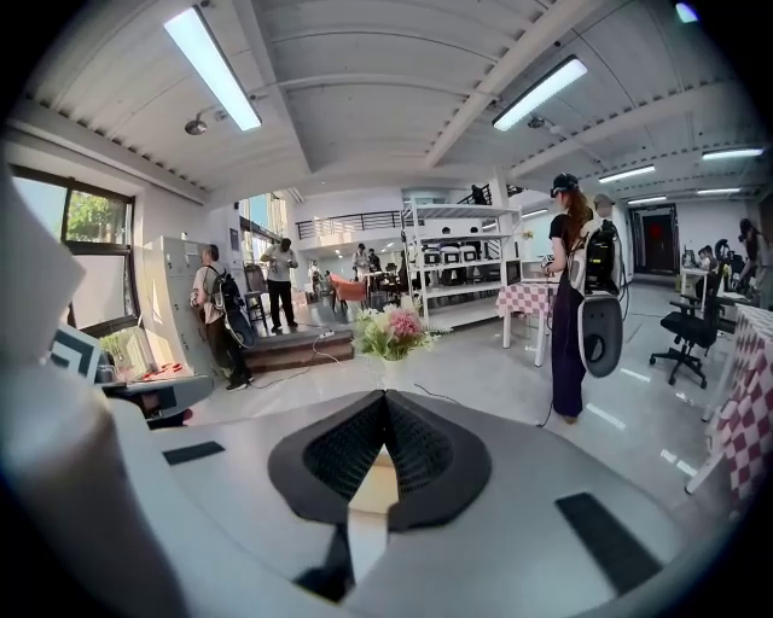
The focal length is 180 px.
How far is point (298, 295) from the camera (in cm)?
567.8
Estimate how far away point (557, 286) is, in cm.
123.9
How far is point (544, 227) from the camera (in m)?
4.08
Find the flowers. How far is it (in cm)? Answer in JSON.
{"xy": [388, 330], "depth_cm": 34.1}
